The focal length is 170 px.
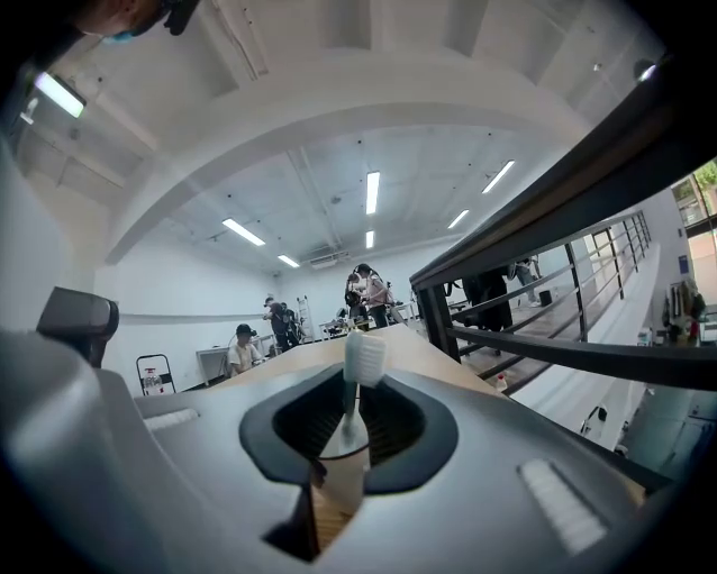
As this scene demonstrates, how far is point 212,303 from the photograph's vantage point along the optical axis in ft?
9.974

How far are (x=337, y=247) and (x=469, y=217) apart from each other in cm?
421.1

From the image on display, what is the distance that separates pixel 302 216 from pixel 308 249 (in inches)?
63.52

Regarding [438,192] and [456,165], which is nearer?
[456,165]

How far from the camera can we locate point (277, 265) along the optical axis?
510.5 cm

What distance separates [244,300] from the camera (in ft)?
13.367

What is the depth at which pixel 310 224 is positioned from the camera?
3896 millimetres

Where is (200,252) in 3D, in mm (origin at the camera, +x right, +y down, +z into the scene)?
(-3471, -754, 2872)

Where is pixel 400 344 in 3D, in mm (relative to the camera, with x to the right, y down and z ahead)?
(164, 223, 630)

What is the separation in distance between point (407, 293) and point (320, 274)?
2.730 metres

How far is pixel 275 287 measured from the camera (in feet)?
17.610

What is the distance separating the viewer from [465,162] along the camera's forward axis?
2.857 meters

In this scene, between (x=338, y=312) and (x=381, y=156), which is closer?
(x=381, y=156)

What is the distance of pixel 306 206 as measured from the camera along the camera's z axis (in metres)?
3.240

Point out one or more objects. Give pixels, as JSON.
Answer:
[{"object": "white plastic toothbrush", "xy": [362, 358]}]

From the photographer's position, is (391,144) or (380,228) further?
(380,228)

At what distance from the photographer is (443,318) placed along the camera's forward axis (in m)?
0.553

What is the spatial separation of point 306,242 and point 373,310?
10.737 feet
